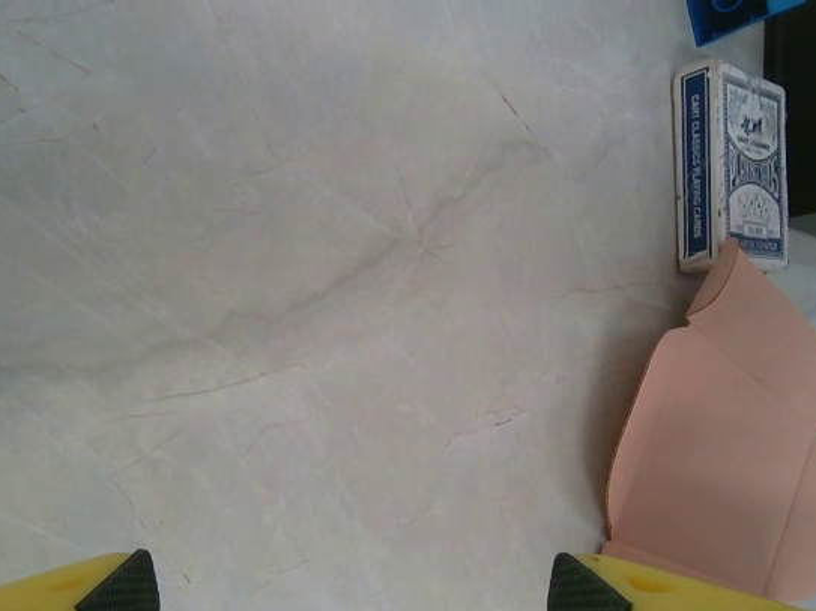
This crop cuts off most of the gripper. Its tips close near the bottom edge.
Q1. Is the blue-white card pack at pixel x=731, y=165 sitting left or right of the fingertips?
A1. right

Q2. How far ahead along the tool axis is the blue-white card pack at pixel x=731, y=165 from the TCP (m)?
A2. The blue-white card pack at pixel x=731, y=165: 0.203 m.

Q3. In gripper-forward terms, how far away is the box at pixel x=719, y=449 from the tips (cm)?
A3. Approx. 16.3 cm.

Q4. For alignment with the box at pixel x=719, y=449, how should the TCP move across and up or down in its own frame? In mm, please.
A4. Move 175 mm to the right and 87 mm down.

